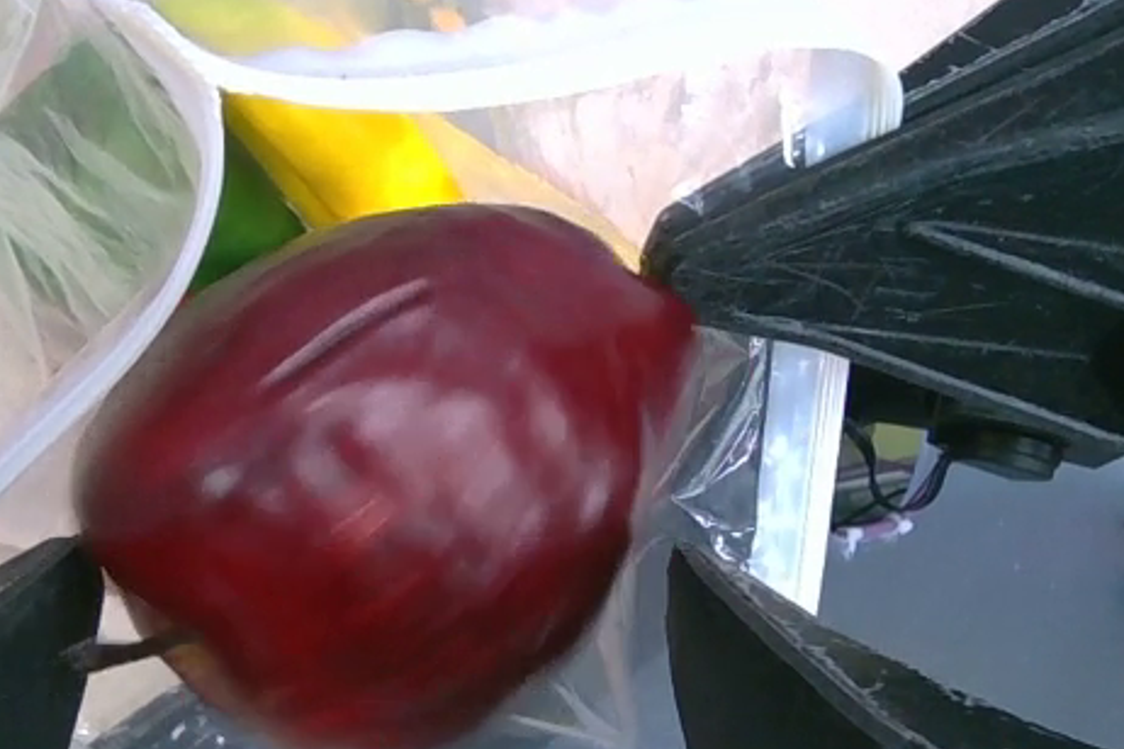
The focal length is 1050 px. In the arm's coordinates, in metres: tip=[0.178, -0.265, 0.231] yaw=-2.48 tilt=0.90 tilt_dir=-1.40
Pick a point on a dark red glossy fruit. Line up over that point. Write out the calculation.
Dark red glossy fruit: pixel (371, 455)
Where the gripper would land: (380, 559)
Gap right in the picture ≈ -0.011 m
Gap up in the picture ≈ 0.018 m
Picture right, in the arm's axes = (cos(yaw), sin(yaw)) = (cos(-2.48), sin(-2.48)) = (-0.789, -0.614)
Picture up, in the arm's axes = (-sin(yaw), cos(yaw)) = (0.614, -0.789)
Move = gap right × picture right + gap up × picture up = -0.011 × (-0.789, -0.614) + 0.018 × (0.614, -0.789) = (0.020, -0.007) m
New position = tip + move = (0.178, -0.265) + (0.020, -0.007) = (0.198, -0.272) m
Distance to move = √(0.020² + (-0.007)²) = 0.021 m
Lined up before the move (within 0.02 m)? 0.021 ≥ 0.02, so no
